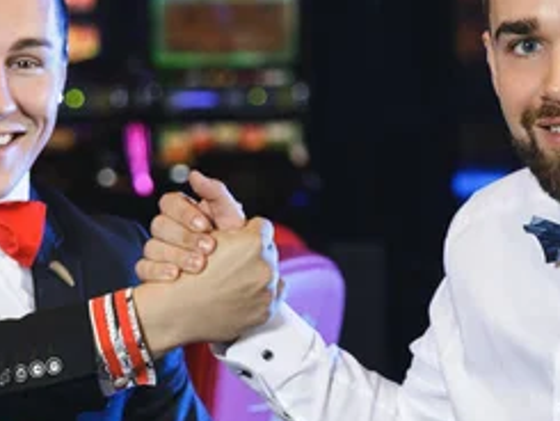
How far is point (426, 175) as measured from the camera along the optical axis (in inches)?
324

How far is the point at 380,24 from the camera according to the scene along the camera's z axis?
8278 millimetres

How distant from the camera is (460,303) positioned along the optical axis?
2.47 meters

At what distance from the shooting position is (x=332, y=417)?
2.46 metres

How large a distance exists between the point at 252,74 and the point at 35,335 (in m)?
5.69

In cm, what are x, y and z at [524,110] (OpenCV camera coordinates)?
(26, -10, 224)

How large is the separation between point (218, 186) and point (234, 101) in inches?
217

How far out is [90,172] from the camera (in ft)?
26.2

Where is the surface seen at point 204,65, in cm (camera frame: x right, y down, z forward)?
(-29, -55, 813)

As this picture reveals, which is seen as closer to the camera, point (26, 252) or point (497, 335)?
point (497, 335)

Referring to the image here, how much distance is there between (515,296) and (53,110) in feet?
2.55

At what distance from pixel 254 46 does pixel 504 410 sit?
5851mm

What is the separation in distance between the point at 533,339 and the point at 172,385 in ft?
2.32

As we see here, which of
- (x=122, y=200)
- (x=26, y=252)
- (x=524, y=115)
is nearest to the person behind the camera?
(x=524, y=115)

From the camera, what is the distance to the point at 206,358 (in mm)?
3371

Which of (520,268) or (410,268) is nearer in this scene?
(520,268)

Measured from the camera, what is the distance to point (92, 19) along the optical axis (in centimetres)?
816

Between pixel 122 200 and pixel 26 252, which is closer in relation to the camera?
pixel 26 252

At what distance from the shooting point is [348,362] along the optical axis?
2530 mm

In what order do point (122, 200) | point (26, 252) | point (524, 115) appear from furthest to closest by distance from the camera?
point (122, 200) > point (26, 252) > point (524, 115)

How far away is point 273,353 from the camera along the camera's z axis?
250 centimetres

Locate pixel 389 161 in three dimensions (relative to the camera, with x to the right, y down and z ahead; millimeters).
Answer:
(424, -190, 8262)

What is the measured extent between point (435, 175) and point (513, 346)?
19.2ft
